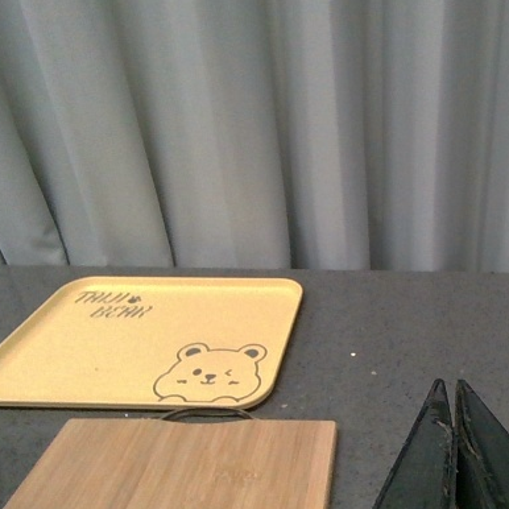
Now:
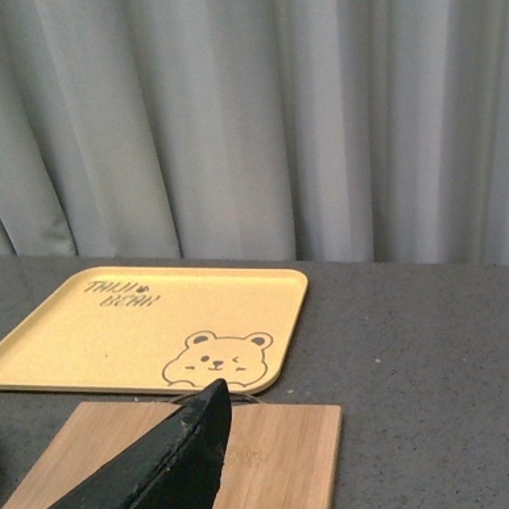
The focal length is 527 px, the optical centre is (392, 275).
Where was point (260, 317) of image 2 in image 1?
[254, 328]
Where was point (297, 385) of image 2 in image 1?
[291, 399]
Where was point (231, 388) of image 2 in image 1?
[223, 403]
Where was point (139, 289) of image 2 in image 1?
[130, 299]
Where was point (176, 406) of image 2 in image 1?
[166, 423]
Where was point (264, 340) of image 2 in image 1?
[258, 352]
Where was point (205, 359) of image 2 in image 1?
[197, 372]
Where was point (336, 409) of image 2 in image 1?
[331, 425]
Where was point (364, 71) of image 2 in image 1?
[359, 77]
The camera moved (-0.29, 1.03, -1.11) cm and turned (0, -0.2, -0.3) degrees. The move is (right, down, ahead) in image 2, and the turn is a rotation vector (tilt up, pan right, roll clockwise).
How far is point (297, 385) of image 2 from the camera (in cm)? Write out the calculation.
In image 1: (291, 399)
Lens distortion: small
Without the rotation = (291, 399) rotated by (0, 0.2, 0.3) degrees = (292, 398)
Parallax in y = 398 - 385 = 13 px
Pixels from centre = 398 - 275 = 123 px
Depth = (focal length * move down - pixels from centre * move ahead) / parallax = (527 * 1.03 - 123 * (-1.11)) / 13 = (542.81 - (-136.53)) / 13 = 679.34 / 13 = 52.3 cm
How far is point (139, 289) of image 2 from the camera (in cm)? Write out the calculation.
In image 1: (130, 299)
Lens distortion: small
Without the rotation = (130, 299) rotated by (0, 0.2, 0.3) degrees = (132, 298)
Parallax in y = 298 - 289 = 9 px, too small to triangulate
Depth by eye: about 67.3 cm
